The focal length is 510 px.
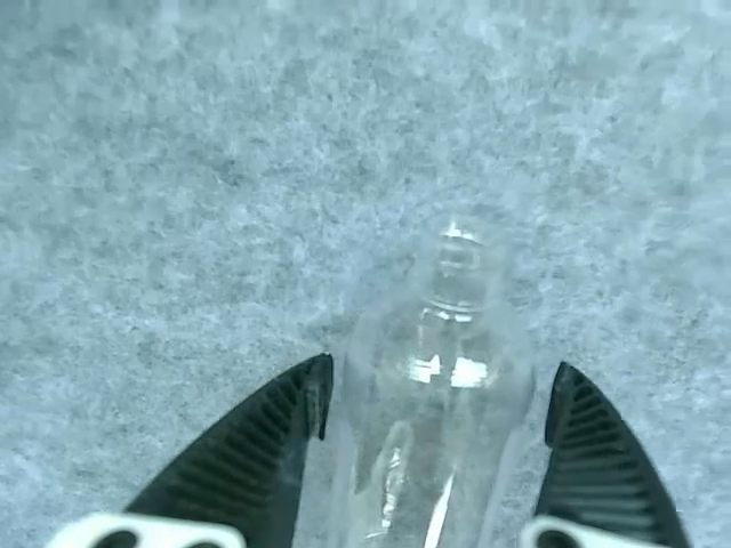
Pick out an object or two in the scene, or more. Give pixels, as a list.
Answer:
- clear bottle (440, 378)

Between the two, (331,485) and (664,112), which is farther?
(331,485)

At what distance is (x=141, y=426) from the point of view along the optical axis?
0.149m

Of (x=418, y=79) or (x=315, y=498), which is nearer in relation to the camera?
(x=418, y=79)

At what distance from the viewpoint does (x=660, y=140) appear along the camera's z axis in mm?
110

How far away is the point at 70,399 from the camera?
145 mm

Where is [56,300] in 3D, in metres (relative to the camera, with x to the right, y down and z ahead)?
(-0.083, 0.007, 0.132)

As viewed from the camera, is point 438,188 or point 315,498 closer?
point 438,188

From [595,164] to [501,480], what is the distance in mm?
86

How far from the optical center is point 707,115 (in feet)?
0.353

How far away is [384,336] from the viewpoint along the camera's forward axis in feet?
0.406

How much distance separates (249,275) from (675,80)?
10.3cm

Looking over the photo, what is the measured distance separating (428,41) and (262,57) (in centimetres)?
3.4

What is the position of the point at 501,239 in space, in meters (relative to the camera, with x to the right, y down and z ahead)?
(0.029, -0.008, 0.121)

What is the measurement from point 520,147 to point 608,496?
0.070m

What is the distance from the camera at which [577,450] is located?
92mm

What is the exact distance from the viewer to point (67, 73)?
0.110m

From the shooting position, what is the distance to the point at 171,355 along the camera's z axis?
138mm
